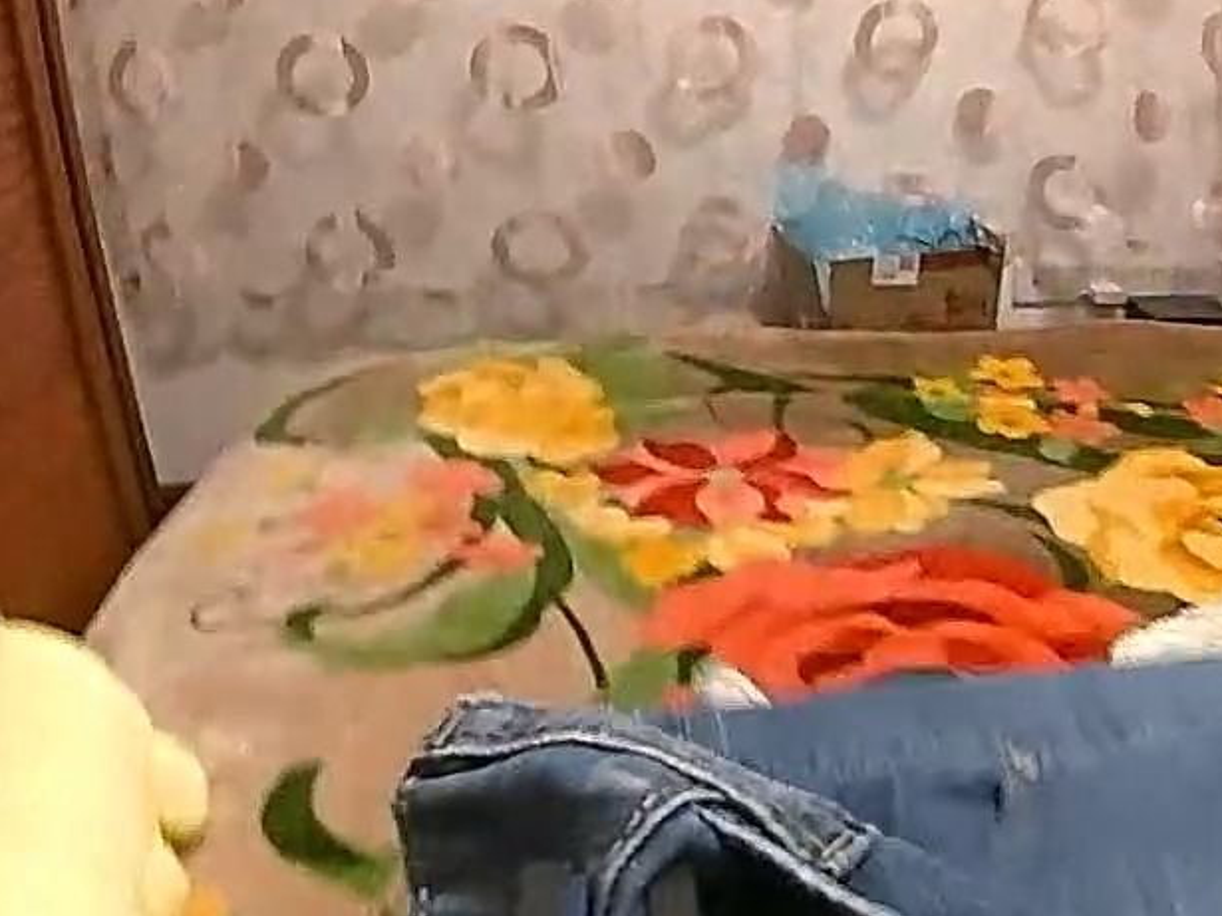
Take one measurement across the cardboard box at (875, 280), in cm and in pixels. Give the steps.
Real size ~ 39.3 cm
Endpoints: (768, 279), (1002, 283)
Size in pixels = sqrt((1002 - 768)**2 + (283 - 279)**2) = 234 px
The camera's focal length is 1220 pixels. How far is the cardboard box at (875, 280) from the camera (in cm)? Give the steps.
Distance = focal length * real size / size in pixels = 1220 * 39.3 / 234 = 204.9 cm
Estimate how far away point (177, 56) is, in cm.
185.8
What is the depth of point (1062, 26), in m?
1.858
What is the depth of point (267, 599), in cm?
95.7
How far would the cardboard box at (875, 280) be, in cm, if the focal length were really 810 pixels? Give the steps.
Distance = focal length * real size / size in pixels = 810 * 39.3 / 234 = 136.0 cm
